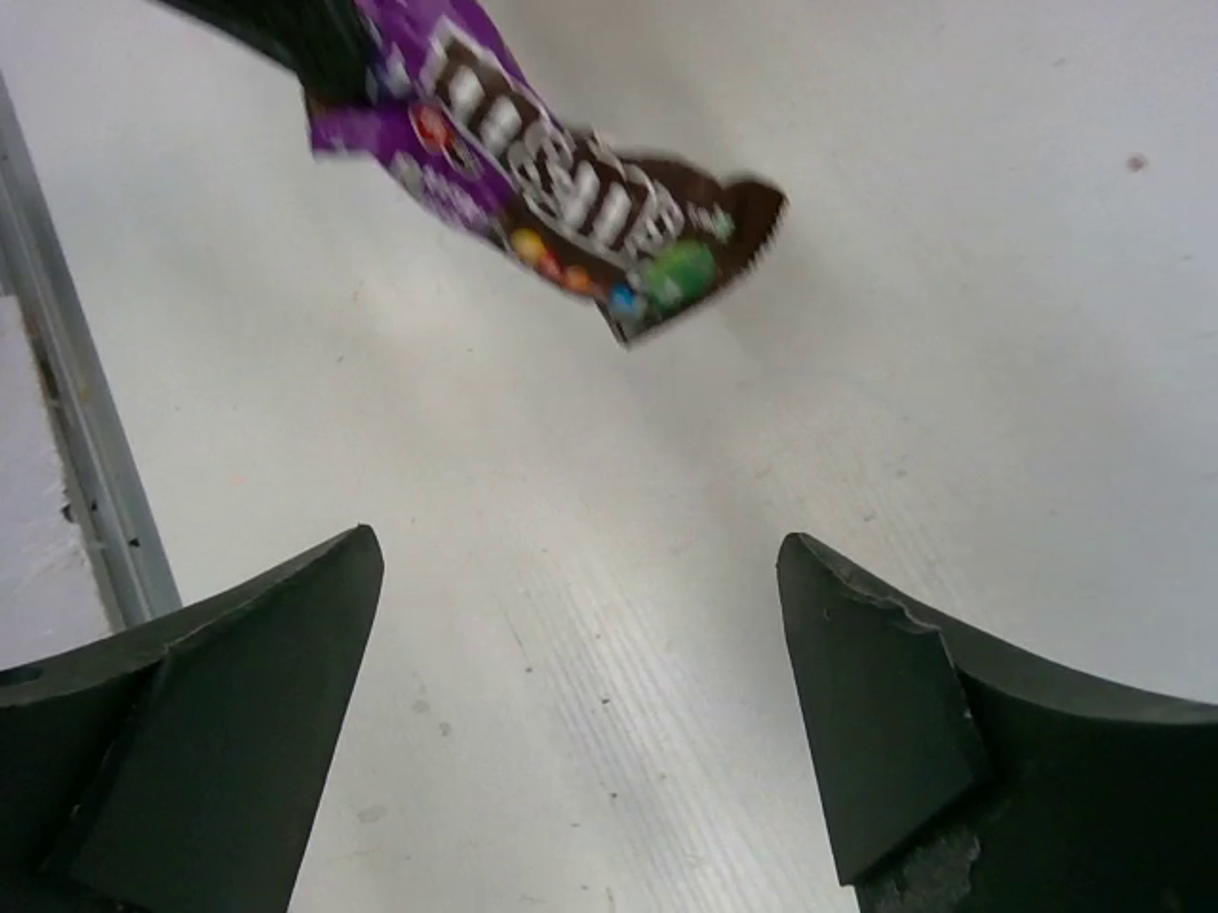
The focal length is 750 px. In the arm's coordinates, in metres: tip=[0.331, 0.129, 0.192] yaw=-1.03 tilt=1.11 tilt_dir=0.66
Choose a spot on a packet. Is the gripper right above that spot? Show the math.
Packet: pixel (632, 233)
Where the gripper would land: (689, 592)
Offset right in the image ≈ 0.006 m (measured parallel to the ground, though from here the point appears left of the landing spot)
Offset up in the image ≈ 0.082 m
Image right, in the arm's axes = (cos(yaw), sin(yaw)) = (cos(-1.03), sin(-1.03)) = (0.515, -0.857)
Image up, in the arm's axes = (-sin(yaw), cos(yaw)) = (0.857, 0.515)
Move = offset right * image right + offset up * image up = 0.006 * (0.515, -0.857) + 0.082 * (0.857, 0.515) = (0.073, 0.037) m
Target = tip + move = (0.331, 0.129) + (0.073, 0.037) = (0.404, 0.166) m
Length of the move = sqrt(0.073^2 + 0.037^2) = 0.082 m
Lined up (within 0.02 m)? 0.082 >= 0.02, so no
